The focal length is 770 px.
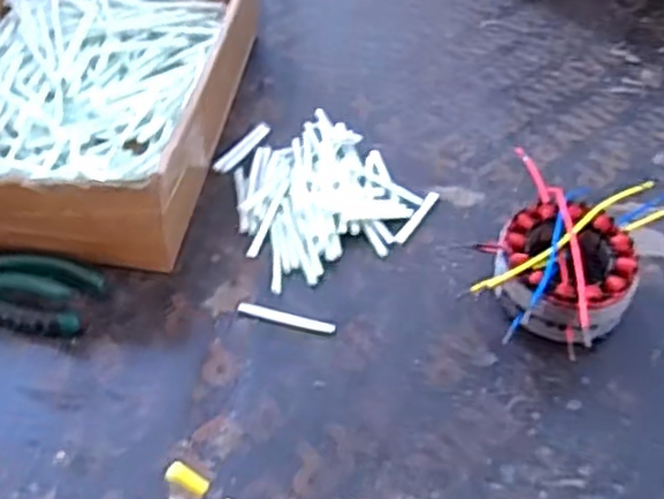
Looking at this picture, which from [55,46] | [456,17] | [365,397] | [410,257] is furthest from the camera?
[456,17]

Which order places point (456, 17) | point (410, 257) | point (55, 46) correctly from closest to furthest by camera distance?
point (410, 257) → point (55, 46) → point (456, 17)

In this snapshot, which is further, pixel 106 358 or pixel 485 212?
pixel 485 212

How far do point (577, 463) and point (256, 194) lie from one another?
28.9 cm

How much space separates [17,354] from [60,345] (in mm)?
25

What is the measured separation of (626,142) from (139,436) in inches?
17.88

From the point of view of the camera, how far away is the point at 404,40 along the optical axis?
745 mm

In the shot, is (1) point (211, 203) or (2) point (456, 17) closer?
(1) point (211, 203)

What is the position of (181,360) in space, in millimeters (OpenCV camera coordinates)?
(-95, 67, 510)

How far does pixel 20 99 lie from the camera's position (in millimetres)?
624

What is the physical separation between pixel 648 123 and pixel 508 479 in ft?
1.20

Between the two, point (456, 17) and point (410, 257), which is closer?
point (410, 257)

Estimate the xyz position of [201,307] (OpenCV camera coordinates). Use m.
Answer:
(-0.087, 0.036, 0.533)

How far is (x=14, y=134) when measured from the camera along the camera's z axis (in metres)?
0.60

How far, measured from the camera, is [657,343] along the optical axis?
52.1cm

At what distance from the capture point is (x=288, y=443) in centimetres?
47.8

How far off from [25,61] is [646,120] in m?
0.54

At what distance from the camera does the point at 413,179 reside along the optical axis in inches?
24.37

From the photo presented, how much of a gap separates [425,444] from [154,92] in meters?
0.34

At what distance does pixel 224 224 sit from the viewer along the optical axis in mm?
582

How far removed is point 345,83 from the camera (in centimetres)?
69.5

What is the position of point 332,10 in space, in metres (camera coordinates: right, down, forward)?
(0.000, -0.247, 0.772)

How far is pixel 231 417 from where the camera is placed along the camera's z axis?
1.592 ft
